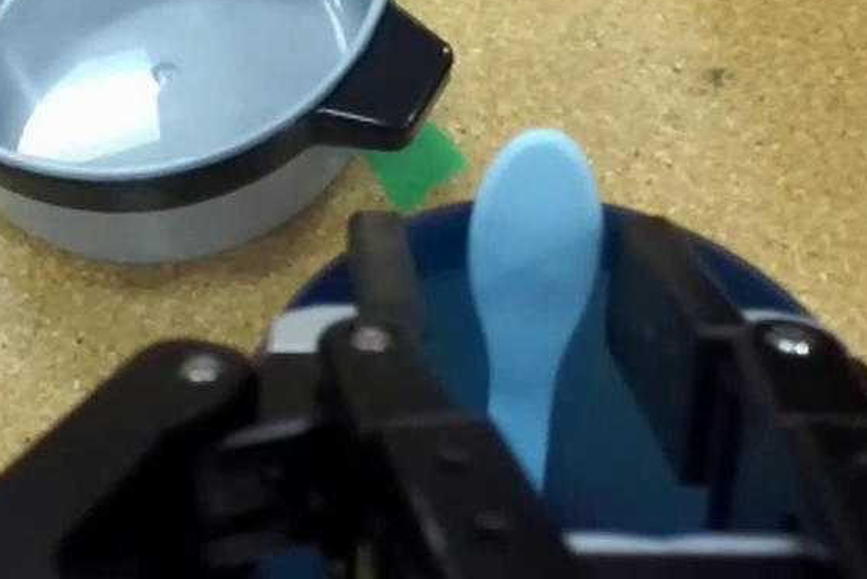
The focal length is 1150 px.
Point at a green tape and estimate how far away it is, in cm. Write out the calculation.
Location: (417, 182)
Edge pixels: (382, 186), (452, 141)
Size in pixels = sqrt((452 - 382)^2 + (186 - 141)^2) = 83 px
True size: about 2.3 cm
Distance from the camera = focal length * true size / size in pixels = 1150 * 2.3 / 83 = 31.9 cm
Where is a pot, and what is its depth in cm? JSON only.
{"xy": [154, 49], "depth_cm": 32.4}
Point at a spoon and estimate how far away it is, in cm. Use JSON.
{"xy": [536, 214], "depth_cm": 18.6}
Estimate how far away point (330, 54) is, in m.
0.320
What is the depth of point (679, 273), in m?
0.146
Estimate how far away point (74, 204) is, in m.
0.254
